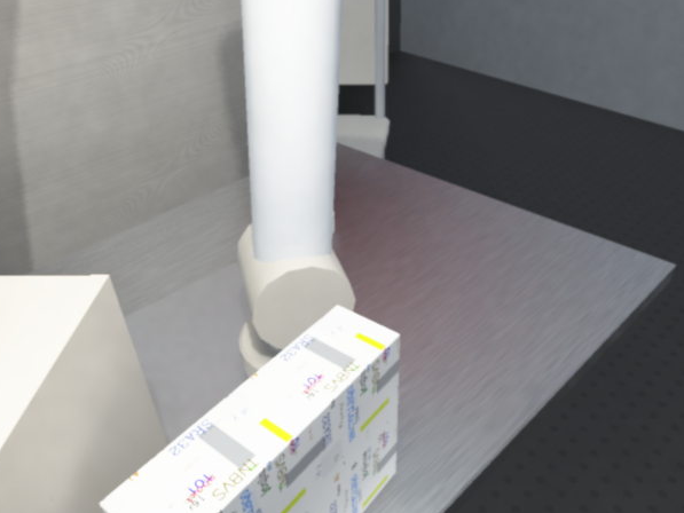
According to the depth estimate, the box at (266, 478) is 325 mm from the camera.
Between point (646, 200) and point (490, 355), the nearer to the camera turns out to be point (490, 355).
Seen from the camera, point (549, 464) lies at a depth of 1247 mm.
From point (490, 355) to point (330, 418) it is 301 mm.
